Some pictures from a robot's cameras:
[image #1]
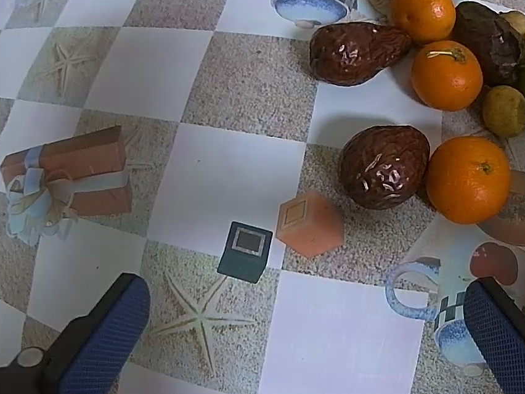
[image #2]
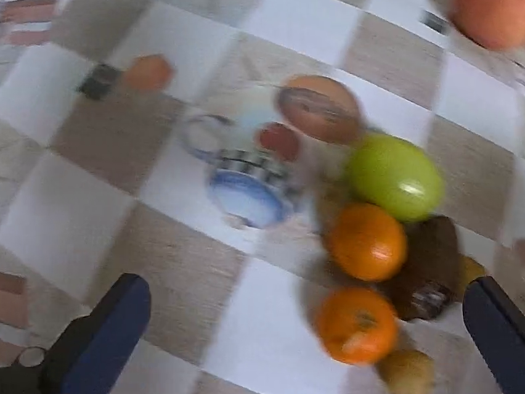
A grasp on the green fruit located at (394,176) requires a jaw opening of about 34 millimetres.
